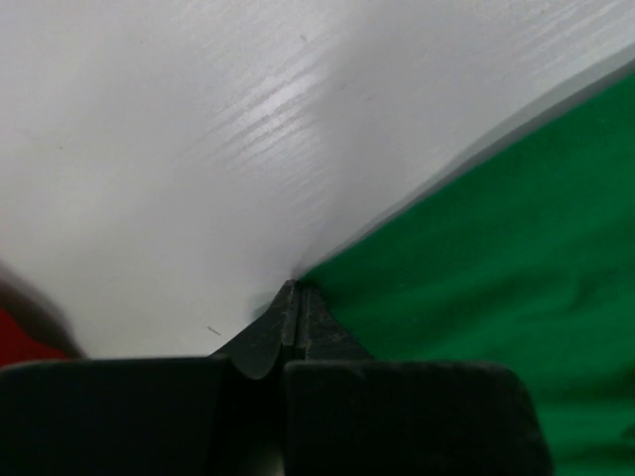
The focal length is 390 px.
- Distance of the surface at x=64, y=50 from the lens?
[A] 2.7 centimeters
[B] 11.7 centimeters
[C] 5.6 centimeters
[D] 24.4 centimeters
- B
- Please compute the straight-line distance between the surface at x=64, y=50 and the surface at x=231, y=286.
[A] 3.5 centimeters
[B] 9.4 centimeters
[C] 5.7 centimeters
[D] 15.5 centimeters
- B
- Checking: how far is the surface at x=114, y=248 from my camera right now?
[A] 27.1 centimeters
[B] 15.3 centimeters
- B
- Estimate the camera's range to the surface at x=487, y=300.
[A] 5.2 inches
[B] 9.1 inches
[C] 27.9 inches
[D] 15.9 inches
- A
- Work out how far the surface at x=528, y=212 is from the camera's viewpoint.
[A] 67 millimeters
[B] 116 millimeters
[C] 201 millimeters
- B
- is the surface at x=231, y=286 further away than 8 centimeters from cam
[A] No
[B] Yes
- B
